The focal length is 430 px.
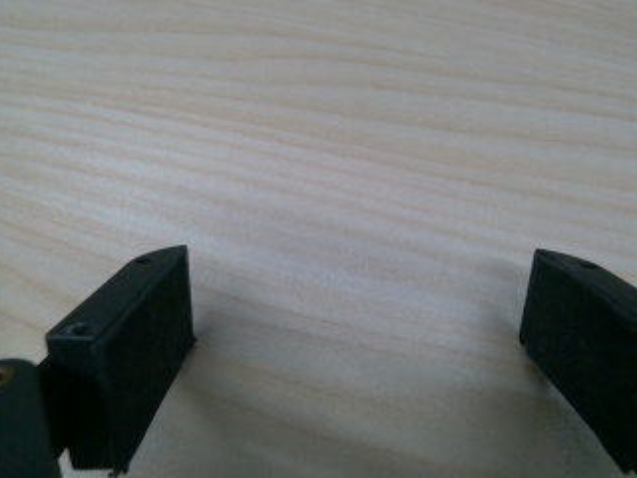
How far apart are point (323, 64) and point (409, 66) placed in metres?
0.03

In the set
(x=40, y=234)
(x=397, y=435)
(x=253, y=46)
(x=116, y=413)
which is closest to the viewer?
(x=116, y=413)

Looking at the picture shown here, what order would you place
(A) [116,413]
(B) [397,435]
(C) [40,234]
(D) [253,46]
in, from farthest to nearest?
(D) [253,46], (C) [40,234], (B) [397,435], (A) [116,413]

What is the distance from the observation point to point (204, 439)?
91mm

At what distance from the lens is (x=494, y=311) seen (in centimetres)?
10.5

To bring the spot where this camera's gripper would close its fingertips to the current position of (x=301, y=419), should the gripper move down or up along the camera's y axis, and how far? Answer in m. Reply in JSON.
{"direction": "down", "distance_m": 0.032}

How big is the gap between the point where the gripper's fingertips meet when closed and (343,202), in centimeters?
1.9

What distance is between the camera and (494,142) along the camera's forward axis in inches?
5.22

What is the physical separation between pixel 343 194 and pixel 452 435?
0.07m

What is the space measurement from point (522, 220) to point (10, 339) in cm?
13.3

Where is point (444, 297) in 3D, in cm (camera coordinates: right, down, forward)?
(3.1, 1.5, 10.7)

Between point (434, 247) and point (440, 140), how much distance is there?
3.8 cm

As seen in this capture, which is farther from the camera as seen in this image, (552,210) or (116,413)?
(552,210)

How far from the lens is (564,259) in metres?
0.08

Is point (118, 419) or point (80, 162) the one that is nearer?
point (118, 419)

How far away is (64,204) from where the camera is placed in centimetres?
12.0

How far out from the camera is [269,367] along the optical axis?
0.10 metres

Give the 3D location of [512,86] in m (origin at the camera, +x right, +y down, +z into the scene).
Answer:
(0.065, -0.051, 0.145)

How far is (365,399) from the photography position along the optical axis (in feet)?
0.31

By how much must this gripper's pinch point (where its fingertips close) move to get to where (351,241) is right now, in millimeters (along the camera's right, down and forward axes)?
(1, -6, 2)

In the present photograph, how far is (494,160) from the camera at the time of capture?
5.08 inches

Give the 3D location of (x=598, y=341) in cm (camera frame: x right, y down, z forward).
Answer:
(4.4, 1.6, 6.8)

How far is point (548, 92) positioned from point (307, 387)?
4.85 inches

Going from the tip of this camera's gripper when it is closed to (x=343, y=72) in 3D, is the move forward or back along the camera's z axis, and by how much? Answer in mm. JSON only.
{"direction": "forward", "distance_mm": 35}

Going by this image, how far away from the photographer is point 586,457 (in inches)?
3.53

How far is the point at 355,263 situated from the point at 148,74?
0.10 meters

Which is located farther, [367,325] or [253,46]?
[253,46]
